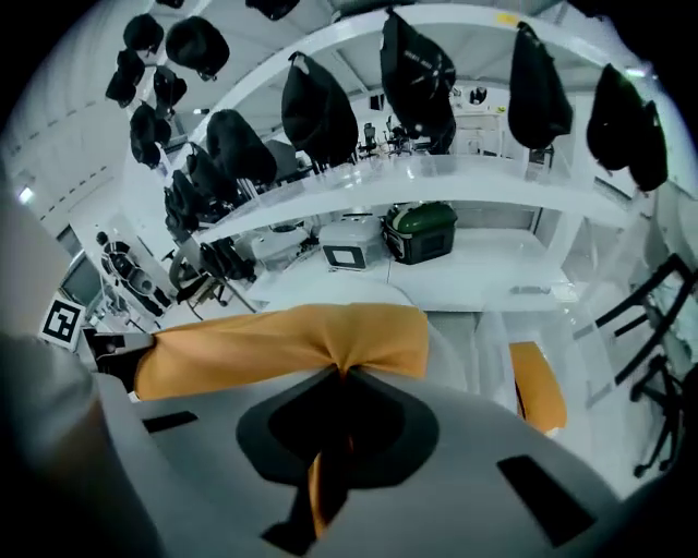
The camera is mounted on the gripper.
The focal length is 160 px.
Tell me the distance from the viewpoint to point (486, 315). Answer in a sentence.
The camera is separated from point (486, 315) by 526 mm.
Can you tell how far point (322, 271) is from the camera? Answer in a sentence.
Along the camera's viewing axis, point (322, 271) is 936 mm out.
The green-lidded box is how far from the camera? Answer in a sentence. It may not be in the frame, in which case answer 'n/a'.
From the viewpoint of this photo, the green-lidded box is 653 mm away.
